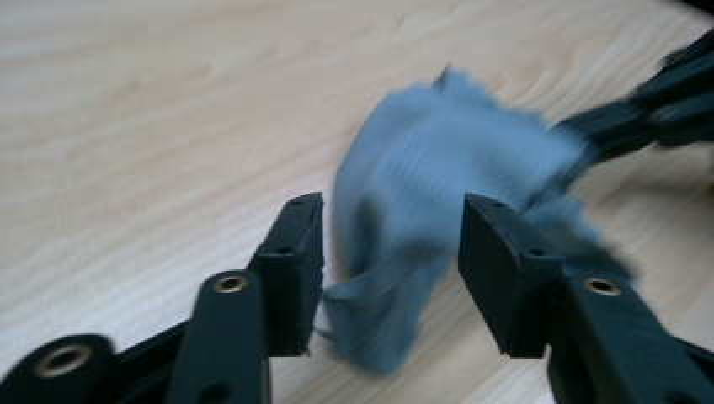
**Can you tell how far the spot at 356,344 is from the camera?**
About 12.6 cm

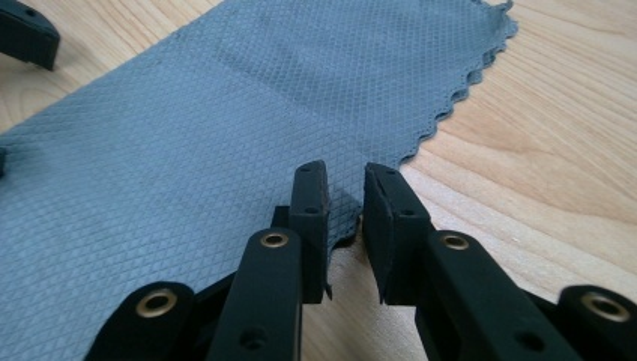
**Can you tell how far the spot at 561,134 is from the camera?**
About 13.3 cm

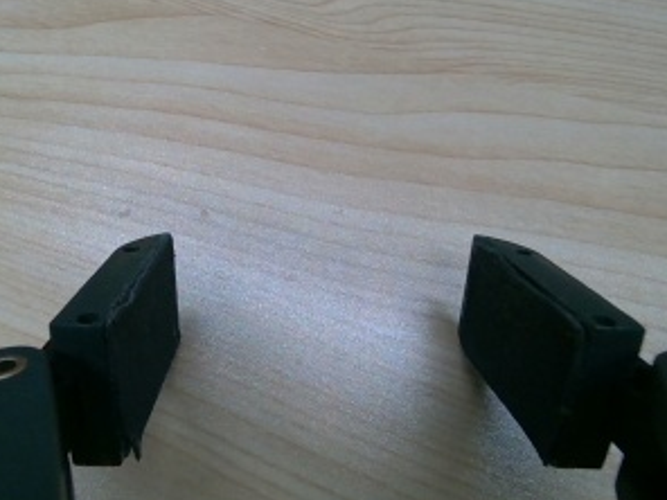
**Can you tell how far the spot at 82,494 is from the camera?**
About 8.6 cm

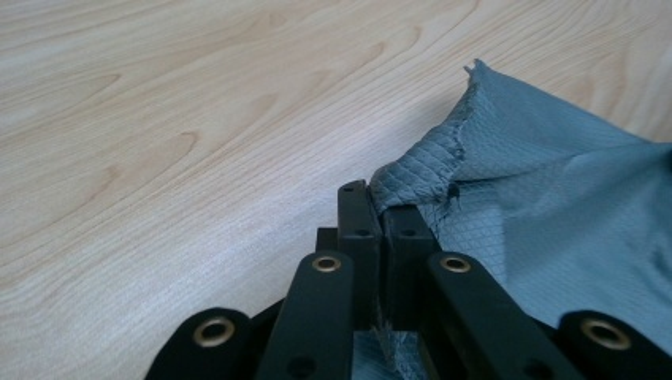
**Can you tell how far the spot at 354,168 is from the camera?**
About 18.2 cm

